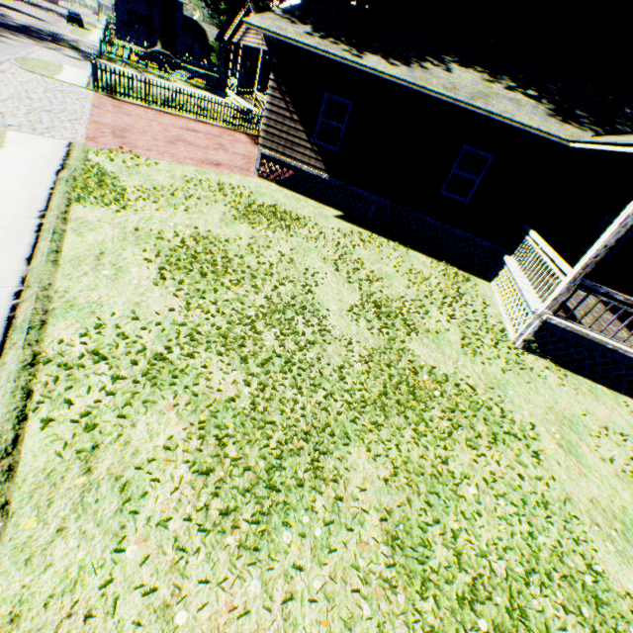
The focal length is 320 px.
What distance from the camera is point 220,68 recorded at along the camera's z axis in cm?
4384

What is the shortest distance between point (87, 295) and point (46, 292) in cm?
49

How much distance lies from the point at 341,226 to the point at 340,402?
26.3 ft

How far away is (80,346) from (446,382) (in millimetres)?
5883

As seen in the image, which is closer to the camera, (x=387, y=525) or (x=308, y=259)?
(x=387, y=525)

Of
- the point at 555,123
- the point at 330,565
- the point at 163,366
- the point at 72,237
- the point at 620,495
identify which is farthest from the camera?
the point at 555,123

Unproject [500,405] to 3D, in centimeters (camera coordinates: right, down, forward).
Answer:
(345, 165, 591)

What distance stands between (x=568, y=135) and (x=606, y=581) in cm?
1011

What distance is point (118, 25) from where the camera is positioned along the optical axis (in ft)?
172

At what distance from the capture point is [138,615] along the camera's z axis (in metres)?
2.44

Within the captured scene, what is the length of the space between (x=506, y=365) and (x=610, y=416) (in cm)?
226

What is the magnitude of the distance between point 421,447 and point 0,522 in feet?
14.9

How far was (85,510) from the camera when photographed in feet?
9.32

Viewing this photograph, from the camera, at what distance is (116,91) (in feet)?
54.7

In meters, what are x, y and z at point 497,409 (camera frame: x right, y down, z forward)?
(3.31, 1.70, 5.77)

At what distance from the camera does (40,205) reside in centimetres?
634

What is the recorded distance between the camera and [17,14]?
35.8 m

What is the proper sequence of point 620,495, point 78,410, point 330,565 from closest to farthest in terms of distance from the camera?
1. point 330,565
2. point 78,410
3. point 620,495

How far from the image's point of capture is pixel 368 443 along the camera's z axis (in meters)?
4.30

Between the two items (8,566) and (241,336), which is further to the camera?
(241,336)

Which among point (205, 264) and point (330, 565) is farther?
point (205, 264)

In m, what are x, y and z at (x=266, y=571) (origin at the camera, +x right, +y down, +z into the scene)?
(-0.46, 2.33, 2.89)

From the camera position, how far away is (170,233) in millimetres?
7207
